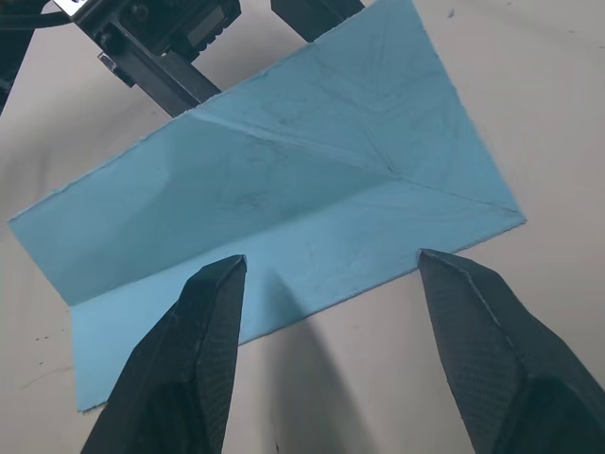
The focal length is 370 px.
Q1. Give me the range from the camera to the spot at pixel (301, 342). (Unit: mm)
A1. 113 millimetres

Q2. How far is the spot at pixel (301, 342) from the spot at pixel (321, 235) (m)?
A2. 0.034 metres

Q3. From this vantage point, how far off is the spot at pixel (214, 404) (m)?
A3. 0.067 metres

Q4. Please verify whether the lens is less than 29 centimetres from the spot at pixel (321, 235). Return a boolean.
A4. True

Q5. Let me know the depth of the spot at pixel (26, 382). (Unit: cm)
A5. 13.5 centimetres

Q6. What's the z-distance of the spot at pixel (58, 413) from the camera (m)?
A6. 0.126 metres

